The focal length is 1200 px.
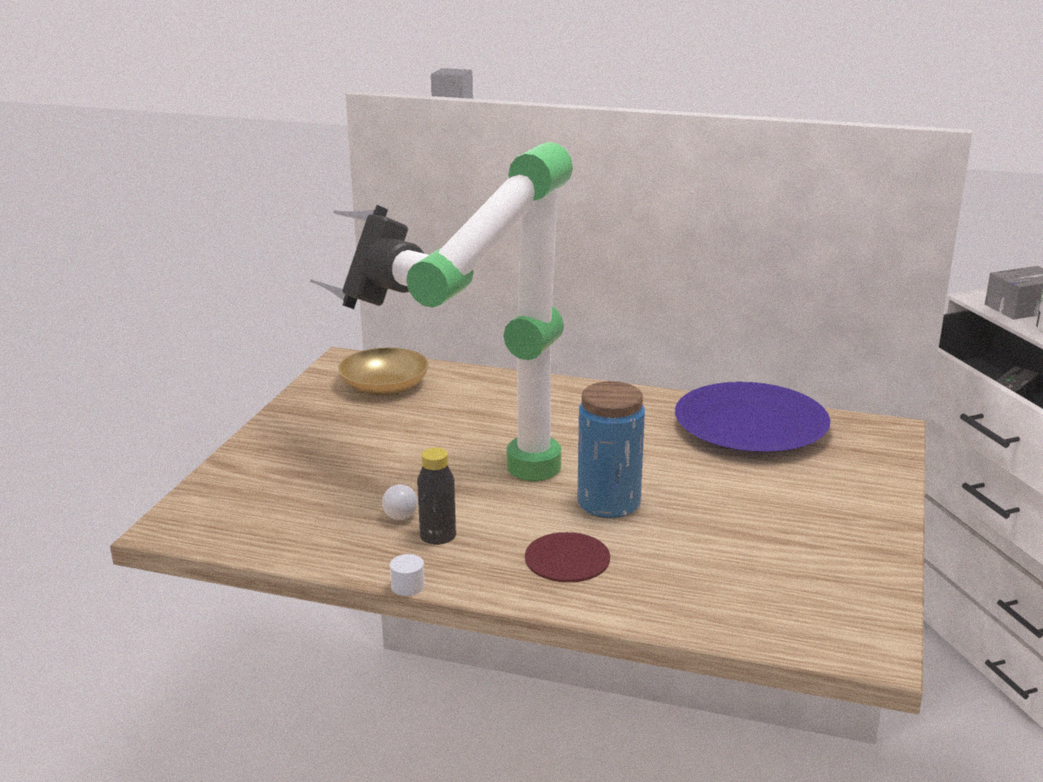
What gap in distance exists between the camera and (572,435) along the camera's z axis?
1658mm

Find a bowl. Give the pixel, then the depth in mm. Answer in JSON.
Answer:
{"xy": [383, 370], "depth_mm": 1838}

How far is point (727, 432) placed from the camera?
1656 millimetres

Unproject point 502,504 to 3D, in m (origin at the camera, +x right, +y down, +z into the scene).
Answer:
(-0.023, 0.141, 1.495)

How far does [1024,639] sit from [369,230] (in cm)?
143.3

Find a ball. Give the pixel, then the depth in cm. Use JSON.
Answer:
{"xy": [400, 502], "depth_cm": 143.8}

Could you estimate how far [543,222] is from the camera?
1.405 meters

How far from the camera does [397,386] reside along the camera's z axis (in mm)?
1737

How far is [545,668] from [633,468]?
3.096ft

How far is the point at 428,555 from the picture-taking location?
54.86 inches

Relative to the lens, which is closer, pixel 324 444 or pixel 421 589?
pixel 421 589

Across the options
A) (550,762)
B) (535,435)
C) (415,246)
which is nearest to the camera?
(415,246)

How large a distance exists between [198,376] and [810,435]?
7.610 ft

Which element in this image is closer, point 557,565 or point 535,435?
point 557,565

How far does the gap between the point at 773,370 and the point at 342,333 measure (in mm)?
2152

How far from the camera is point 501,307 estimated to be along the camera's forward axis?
1.978 m

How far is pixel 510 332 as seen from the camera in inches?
57.86

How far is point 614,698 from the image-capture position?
2.238 m

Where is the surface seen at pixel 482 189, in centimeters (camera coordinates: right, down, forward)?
(-6.1, -31.7, 190.0)
